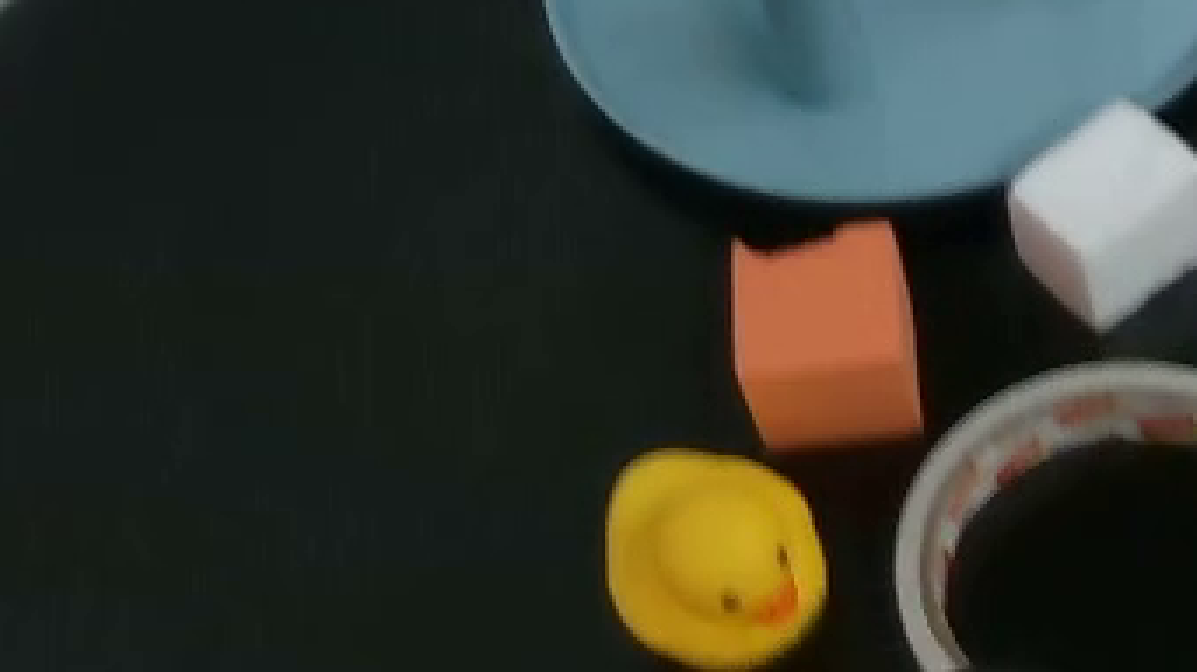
Would the yellow duck at pixel (715, 565) be too wide for fingers opened to 0.026 m? Format: JSON Answer: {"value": true}
Would you say the orange block at pixel (824, 313) is narrower than 0.075 m? Format: JSON Answer: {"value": true}
To get to the orange block at pixel (824, 313), what vertical direction in the photo does the yellow duck at pixel (715, 565) need to move in? Format: JSON Answer: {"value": "up"}
To get the orange block at pixel (824, 313) to the horizontal middle of the wrist-camera image, which way does it need to be moved sideways? Format: JSON Answer: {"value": "left"}
